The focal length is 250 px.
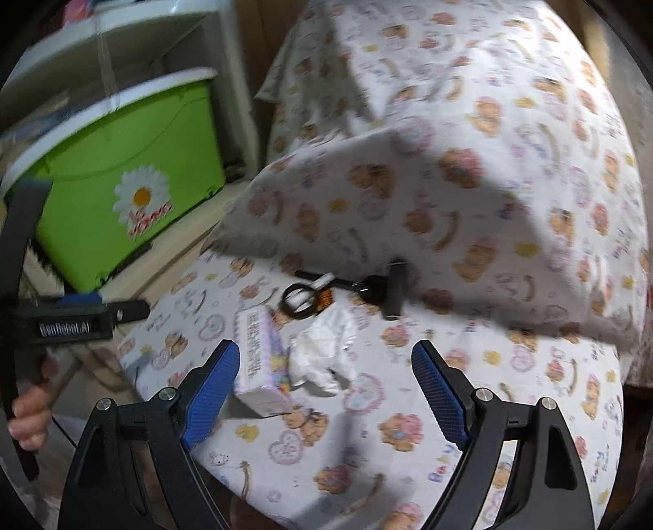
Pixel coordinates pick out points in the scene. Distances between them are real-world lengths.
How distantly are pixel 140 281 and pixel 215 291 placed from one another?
0.554 ft

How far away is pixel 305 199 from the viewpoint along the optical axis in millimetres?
235

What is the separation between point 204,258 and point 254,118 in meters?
0.317

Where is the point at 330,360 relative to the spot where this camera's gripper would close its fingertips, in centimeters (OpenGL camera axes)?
(0.2, -3.0, -5.7)

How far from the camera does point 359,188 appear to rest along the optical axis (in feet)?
0.657

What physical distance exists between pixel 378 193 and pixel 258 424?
0.210 metres

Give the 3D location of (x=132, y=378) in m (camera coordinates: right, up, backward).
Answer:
(-0.218, -0.117, -0.200)

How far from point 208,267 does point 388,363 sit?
0.881 ft

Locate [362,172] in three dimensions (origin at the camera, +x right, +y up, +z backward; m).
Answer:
(0.029, 0.083, -0.189)

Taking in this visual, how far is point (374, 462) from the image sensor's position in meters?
0.135

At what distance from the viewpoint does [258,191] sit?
250 mm

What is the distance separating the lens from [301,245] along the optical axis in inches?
11.12

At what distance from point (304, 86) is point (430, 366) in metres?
0.412

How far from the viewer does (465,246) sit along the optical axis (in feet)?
0.590

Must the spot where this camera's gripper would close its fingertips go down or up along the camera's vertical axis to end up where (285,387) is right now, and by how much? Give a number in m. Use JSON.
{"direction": "down", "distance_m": 0.047}

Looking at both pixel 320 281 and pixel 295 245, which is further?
pixel 295 245

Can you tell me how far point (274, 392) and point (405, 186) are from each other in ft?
0.572

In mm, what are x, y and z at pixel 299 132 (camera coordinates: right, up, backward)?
(-40, 212, -331)

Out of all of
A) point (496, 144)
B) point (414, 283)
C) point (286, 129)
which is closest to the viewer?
point (496, 144)

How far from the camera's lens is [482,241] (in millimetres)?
168

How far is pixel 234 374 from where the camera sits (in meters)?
0.103

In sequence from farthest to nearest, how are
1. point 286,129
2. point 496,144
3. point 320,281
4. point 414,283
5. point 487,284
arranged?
point 286,129 → point 320,281 → point 414,283 → point 487,284 → point 496,144

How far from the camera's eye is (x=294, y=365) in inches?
7.31

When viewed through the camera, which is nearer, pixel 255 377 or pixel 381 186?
pixel 255 377

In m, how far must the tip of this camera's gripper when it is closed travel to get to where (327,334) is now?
0.077

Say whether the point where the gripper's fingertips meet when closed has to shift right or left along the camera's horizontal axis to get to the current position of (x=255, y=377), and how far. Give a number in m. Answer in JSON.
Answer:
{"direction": "left", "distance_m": 0.046}

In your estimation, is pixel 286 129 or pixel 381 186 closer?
pixel 381 186
